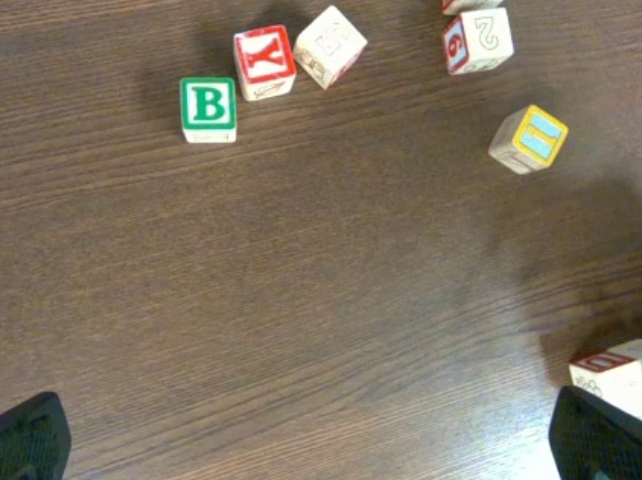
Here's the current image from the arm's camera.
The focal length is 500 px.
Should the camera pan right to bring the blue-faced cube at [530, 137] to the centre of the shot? yes
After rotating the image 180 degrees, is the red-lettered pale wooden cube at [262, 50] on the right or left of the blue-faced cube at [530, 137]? right
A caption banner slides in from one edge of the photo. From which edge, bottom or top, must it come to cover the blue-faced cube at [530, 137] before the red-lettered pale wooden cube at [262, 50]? bottom
